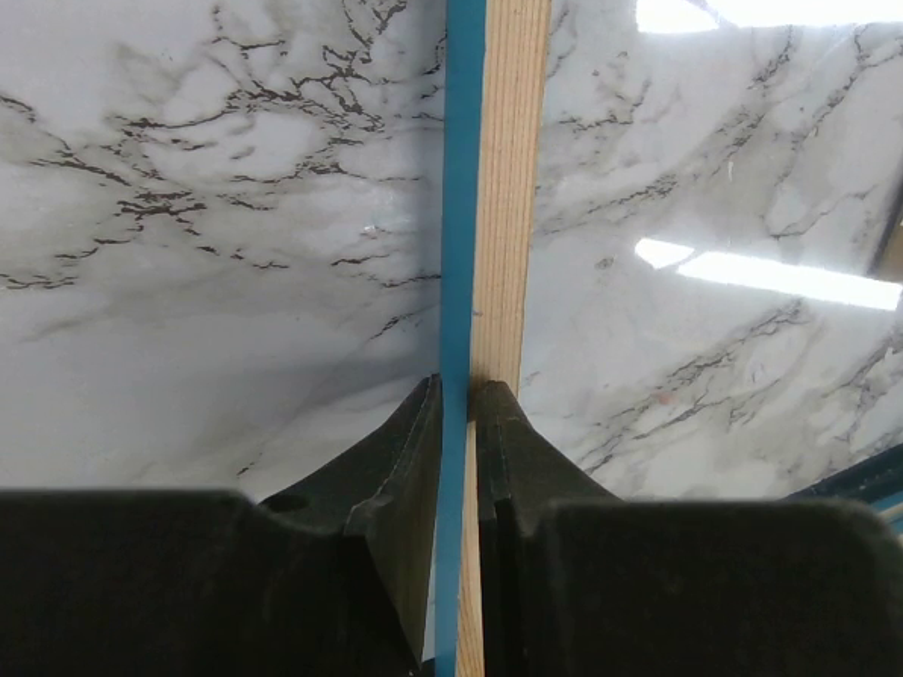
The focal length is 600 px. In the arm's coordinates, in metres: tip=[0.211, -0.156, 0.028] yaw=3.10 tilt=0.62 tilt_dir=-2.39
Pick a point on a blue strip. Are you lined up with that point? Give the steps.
Blue strip: at (459, 305)
Going straight down, the gripper lands at: (444, 373)
Offset right in the picture ~ 0.004 m
Offset up in the picture ~ 0.020 m
Picture right, in the arm's axes = (cos(yaw), sin(yaw)) = (cos(3.10), sin(3.10)) = (-0.999, 0.042)
Picture up, in the arm's axes = (-sin(yaw), cos(yaw)) = (-0.042, -0.999)
Move = offset right * picture right + offset up * picture up = 0.004 * (-0.999, 0.042) + 0.020 * (-0.042, -0.999) = (-0.005, -0.020) m
New position = tip + move = (0.211, -0.156) + (-0.005, -0.020) = (0.206, -0.176) m
Distance to move = sqrt((-0.005)**2 + (-0.020)**2) = 0.021 m
Lined up (within 0.02 m)? 0.021 >= 0.02, so no
